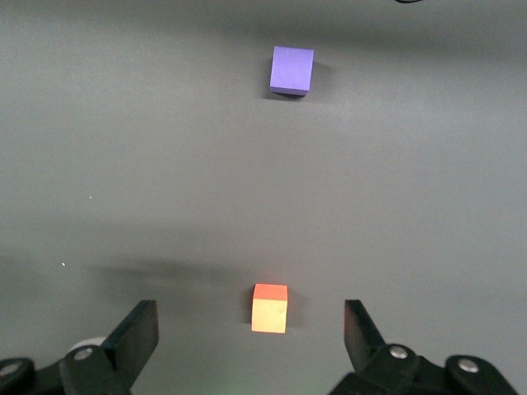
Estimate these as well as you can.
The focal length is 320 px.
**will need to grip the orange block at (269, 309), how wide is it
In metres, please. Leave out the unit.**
0.062

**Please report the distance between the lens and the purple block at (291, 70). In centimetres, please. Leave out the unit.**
48.8

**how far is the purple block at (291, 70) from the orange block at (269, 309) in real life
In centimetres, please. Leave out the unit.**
39.8

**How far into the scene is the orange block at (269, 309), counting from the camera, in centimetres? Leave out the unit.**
55.7

